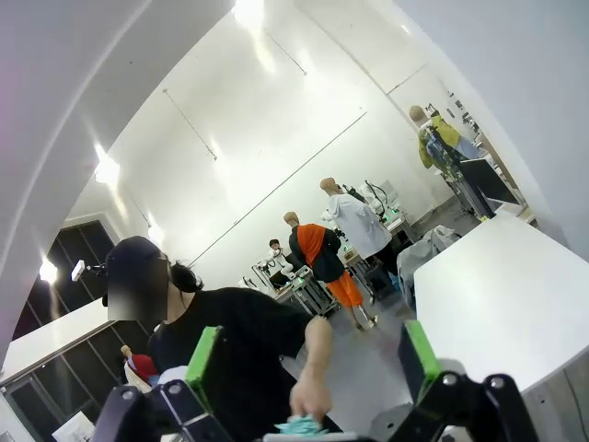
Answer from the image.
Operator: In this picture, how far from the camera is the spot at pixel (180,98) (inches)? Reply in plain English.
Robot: The distance between the lens and the spot at pixel (180,98) is 209.1 in.
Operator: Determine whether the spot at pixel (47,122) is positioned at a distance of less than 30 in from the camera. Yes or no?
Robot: No
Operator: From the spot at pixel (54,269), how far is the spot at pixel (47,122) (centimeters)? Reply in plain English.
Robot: The vector from the spot at pixel (54,269) to the spot at pixel (47,122) has a length of 372.8 cm.
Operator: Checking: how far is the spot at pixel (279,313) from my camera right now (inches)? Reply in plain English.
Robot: Measured from the camera, the spot at pixel (279,313) is 35.9 in away.
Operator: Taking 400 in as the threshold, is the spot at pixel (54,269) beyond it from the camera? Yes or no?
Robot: No
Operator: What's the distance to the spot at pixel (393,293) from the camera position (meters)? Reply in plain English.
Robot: Relative to the camera, the spot at pixel (393,293) sits at a depth of 4.081 m.
